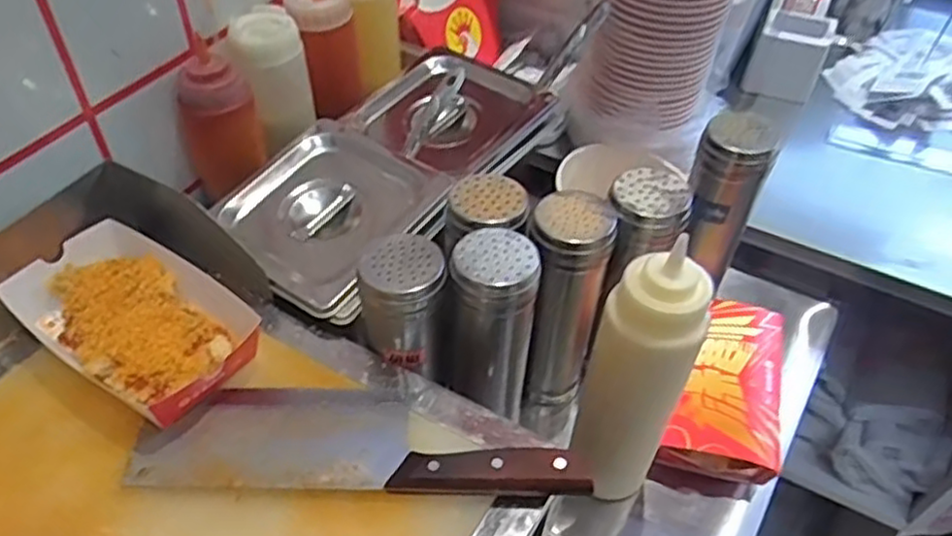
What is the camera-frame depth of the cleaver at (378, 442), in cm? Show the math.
Opposite edges: (132, 451), (577, 459)
Actual size across the line of sight: about 29.9 cm
Apparent size = sqrt((577 - 132)^2 + (459 - 451)^2) = 445 px
Focal length: about 720 px
Depth = focal length * actual size / apparent size = 720 * 29.9 / 445 = 48.4 cm
